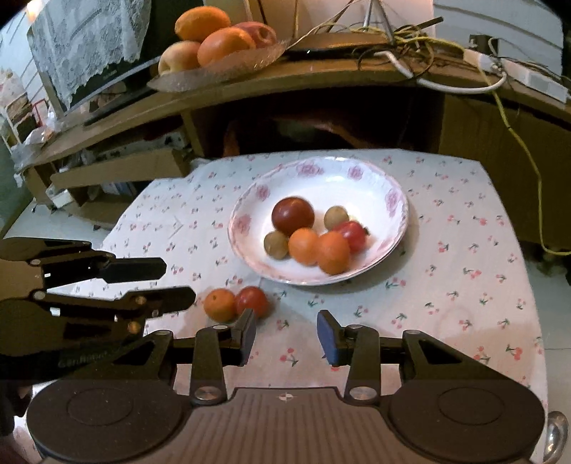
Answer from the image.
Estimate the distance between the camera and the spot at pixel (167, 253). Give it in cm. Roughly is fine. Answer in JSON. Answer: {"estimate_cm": 31}
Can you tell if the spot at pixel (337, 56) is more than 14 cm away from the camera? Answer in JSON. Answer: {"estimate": true}
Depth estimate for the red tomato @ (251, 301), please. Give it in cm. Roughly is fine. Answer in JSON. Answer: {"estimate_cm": 22}
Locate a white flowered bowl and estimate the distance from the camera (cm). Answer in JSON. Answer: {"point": [356, 175], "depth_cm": 29}
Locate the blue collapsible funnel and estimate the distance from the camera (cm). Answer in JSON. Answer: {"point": null, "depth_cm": null}
